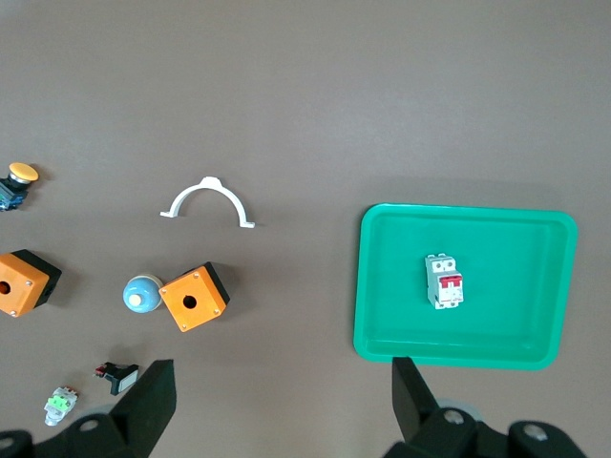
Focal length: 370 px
(1) Guess how far pixel x=40, y=415 is from the lens. Tell me briefly.
Solution: Looks like 69.0cm.
(2) Using depth, how far is pixel x=477, y=388 from pixel x=256, y=104? Tell me briefly.
Solution: About 61.1cm.
(3) Measure the straight-line distance from pixel x=398, y=281 to pixel x=54, y=397. Tell me briefly.
Solution: That's roughly 63.3cm.
(4) Range to pixel x=107, y=402? Tell me briefly.
Solution: Close to 67.9cm.
(5) What's the z-distance of pixel x=54, y=397 from the camera? Tell me briefly.
Solution: I'd say 64.4cm.
(6) Depth reading at pixel x=244, y=156? Tell me briefly.
Solution: Approximately 59.0cm.
(7) How much distance separates the camera from pixel x=477, y=388? Tell me briefly.
Solution: Estimated at 64.3cm.
(8) How far apart are pixel x=107, y=402 and pixel x=244, y=156 in real space, point to point? Tell me briefly.
Solution: Just about 52.3cm.
